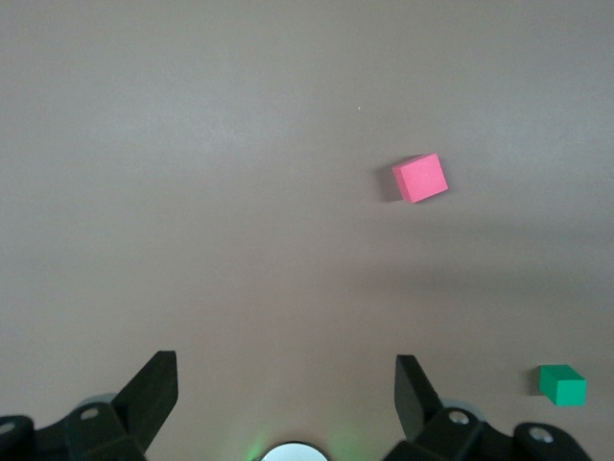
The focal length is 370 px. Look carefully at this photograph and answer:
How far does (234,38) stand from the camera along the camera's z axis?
0.591 metres

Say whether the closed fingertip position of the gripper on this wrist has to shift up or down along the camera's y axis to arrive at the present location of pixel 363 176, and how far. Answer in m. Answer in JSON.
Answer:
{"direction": "up", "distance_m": 0.160}

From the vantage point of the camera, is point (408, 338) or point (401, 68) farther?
point (408, 338)

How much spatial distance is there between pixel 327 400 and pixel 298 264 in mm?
271

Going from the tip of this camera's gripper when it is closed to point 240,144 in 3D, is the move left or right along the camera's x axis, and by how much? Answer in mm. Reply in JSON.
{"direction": "left", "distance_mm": 106}

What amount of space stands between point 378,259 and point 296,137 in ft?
0.825

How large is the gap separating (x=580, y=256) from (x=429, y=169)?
33.1 centimetres

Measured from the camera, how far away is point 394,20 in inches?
22.88

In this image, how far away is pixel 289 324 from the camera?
678mm

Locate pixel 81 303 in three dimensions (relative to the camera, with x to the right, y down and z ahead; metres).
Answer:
(-0.421, 0.127, 0.679)

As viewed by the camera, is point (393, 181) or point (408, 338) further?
point (408, 338)

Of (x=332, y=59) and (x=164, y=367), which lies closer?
(x=164, y=367)

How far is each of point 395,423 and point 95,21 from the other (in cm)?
87.6

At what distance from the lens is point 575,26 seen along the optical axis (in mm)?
578

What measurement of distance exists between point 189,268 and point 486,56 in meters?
0.609

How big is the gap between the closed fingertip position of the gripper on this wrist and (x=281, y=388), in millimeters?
586

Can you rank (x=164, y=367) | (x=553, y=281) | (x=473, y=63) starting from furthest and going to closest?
(x=553, y=281), (x=473, y=63), (x=164, y=367)

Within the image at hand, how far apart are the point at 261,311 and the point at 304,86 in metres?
0.394

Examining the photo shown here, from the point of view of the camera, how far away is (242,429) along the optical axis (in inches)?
28.36

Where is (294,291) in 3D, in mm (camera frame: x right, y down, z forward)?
(-29, 102, 666)

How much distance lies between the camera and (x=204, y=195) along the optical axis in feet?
2.093

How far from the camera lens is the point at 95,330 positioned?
2.257 ft

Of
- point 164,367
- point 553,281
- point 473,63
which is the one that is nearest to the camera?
point 164,367

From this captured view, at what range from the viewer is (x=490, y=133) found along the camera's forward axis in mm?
610

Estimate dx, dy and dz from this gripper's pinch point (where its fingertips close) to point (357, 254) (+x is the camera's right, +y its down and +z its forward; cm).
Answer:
(9.3, -2.8, 48.7)

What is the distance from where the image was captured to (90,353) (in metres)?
0.697

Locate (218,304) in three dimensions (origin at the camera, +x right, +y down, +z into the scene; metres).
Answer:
(-0.166, 0.127, 0.674)
